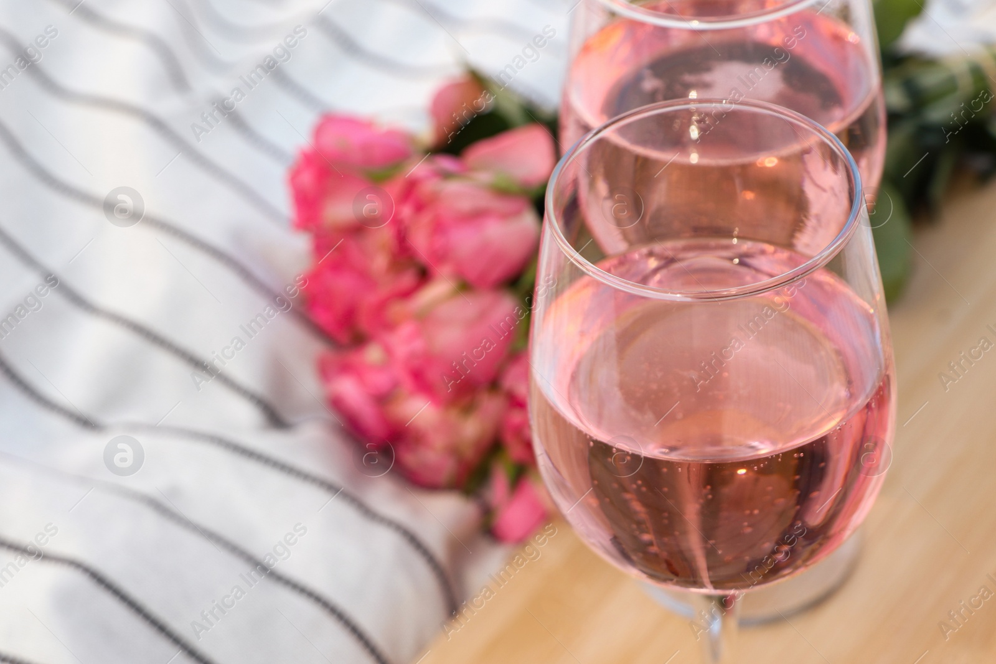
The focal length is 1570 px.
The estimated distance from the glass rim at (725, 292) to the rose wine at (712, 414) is 4 cm.
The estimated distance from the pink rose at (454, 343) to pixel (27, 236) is 20 cm.
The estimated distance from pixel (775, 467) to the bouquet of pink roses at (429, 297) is 17 cm.
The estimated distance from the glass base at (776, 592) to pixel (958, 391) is 8 cm.
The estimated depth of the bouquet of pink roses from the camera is 47 cm.
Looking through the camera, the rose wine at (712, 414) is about 34 cm away.
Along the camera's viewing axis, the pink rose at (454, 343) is 46 cm out.
